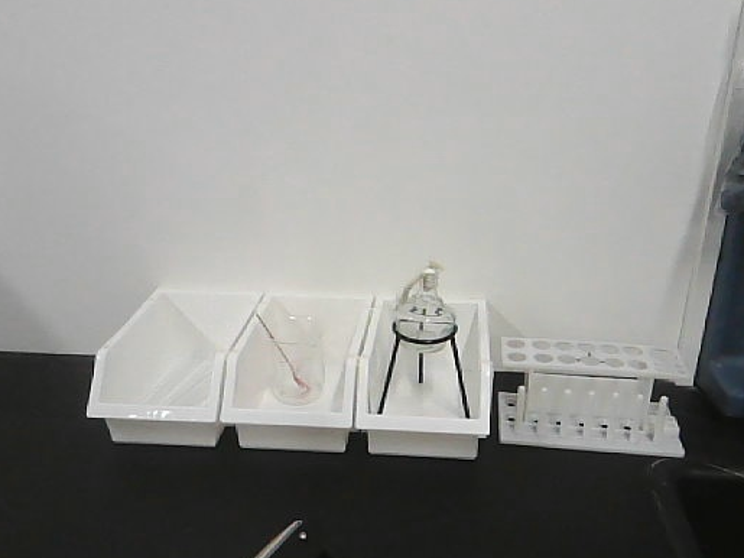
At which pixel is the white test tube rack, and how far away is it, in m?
(575, 393), 0.900 m
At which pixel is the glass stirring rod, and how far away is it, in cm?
(299, 380), 96.6 cm
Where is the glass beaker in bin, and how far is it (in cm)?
(298, 341), 101.5 cm
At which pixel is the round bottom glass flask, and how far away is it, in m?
(425, 323), 0.904 m
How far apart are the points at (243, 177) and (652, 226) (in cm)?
54.2
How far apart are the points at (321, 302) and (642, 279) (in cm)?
44.1
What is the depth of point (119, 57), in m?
0.902
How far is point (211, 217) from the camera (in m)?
0.973
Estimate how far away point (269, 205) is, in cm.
95.6
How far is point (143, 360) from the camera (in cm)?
95.1
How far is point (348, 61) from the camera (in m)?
0.875
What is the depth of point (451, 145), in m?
0.905
